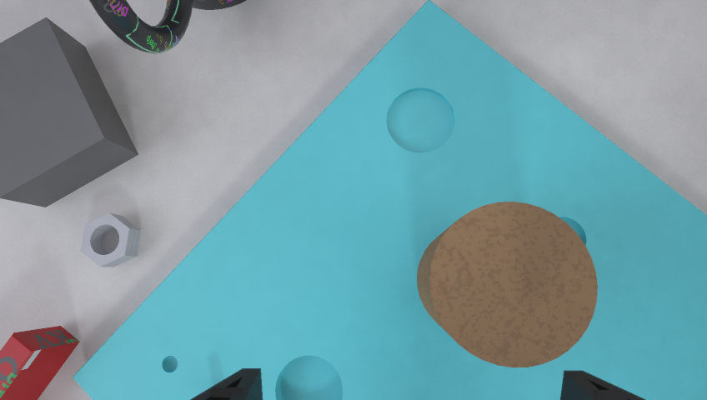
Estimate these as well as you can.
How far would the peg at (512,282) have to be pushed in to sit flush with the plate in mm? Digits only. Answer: 61
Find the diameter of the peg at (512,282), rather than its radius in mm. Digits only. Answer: 42
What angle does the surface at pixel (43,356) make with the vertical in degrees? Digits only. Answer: 0
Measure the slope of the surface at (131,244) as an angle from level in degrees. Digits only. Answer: 90
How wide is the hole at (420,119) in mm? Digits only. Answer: 28
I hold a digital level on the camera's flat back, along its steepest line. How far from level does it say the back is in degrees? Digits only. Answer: 10
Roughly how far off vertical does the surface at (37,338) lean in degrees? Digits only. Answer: 0
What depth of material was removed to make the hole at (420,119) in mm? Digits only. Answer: 3
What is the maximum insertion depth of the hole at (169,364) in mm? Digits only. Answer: 3
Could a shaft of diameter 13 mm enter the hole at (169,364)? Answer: no
